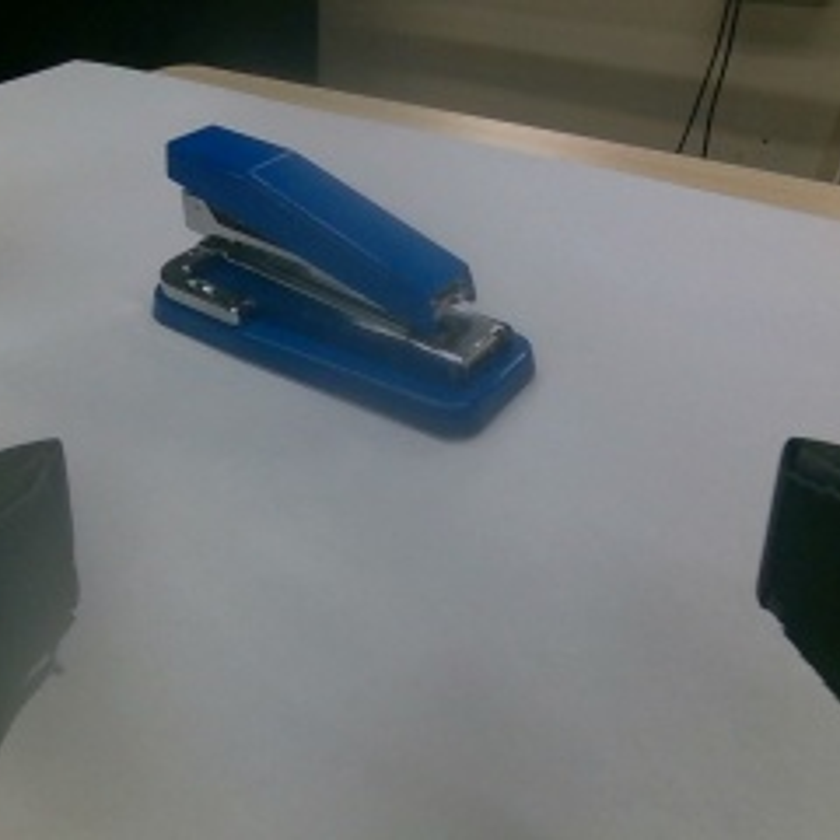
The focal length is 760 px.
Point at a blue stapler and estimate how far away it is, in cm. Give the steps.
Location: (309, 288)
Edge pixels: (187, 222), (535, 361)
Size in pixels = sqrt((535 - 187)^2 + (361 - 222)^2) = 375 px
True size: about 13.1 cm
Depth = focal length * true size / size in pixels = 760 * 13.1 / 375 = 26.5 cm
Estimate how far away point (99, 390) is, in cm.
24.3
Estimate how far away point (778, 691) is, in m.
0.154
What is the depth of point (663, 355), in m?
0.248
